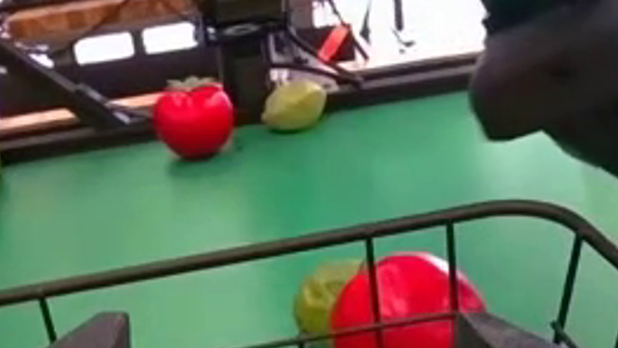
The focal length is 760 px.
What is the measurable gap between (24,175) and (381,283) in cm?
48.9

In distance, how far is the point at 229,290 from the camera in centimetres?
45.4

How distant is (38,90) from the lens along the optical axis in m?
0.721

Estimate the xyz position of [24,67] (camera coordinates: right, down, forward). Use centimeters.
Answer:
(-27.0, -10.1, 71.3)

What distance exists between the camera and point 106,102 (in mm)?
746

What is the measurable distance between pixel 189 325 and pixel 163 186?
0.735 ft

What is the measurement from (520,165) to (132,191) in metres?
0.306

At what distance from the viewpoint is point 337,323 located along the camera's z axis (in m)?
0.319

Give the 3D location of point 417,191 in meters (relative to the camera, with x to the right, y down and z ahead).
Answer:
(0.075, 0.013, 0.556)

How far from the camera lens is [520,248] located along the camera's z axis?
45.9cm

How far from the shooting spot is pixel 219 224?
546mm

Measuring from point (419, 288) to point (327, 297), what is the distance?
53 mm

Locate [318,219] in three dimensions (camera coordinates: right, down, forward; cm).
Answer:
(0.5, 3.2, 53.0)

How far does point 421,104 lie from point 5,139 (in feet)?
1.367

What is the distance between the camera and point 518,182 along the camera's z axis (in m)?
0.547

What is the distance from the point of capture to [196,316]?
42.9 cm

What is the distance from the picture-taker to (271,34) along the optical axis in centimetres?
72.4
